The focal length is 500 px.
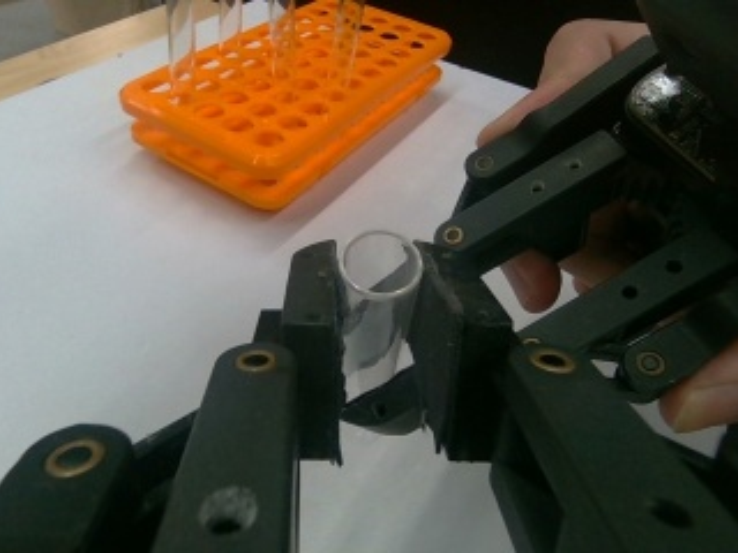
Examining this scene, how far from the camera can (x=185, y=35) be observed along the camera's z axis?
273mm

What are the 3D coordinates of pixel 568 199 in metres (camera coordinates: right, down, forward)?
(0.048, -0.019, 0.125)

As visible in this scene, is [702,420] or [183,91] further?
[183,91]

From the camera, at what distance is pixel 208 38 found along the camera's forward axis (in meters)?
0.47

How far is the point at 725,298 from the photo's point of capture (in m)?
0.10

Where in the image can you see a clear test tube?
(377, 286)

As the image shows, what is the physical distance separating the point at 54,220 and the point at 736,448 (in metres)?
0.31

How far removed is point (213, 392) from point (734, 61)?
0.09m

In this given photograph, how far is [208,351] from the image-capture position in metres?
0.23

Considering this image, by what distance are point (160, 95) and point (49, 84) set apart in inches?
6.22

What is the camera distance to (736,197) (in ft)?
0.35

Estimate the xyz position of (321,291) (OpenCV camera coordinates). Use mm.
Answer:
(-8, 3, 87)

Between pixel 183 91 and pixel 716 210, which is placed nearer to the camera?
pixel 716 210

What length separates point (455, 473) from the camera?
0.21m

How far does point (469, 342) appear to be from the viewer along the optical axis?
79 mm

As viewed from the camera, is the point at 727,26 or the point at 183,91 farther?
the point at 183,91

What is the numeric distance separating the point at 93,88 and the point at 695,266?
16.41 inches

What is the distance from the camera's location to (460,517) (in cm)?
19.8
